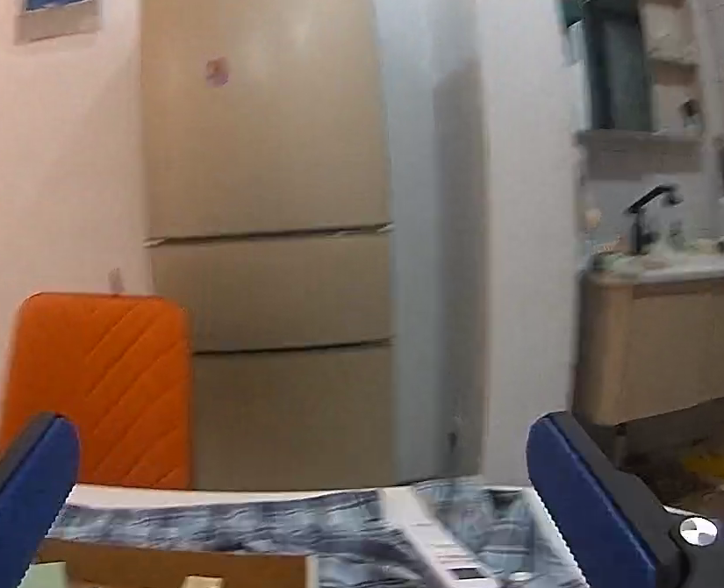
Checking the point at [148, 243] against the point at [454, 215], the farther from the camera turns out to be the point at [454, 215].
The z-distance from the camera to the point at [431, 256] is 168.8 cm.
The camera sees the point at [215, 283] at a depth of 110.3 cm.
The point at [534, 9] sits 116.4 cm from the camera.
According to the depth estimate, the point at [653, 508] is 7.6 cm from the camera.
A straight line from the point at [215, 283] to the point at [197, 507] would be 67.5 cm long.
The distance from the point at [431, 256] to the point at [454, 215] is 22.5 cm.
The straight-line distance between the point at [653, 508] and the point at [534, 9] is 137.0 cm.
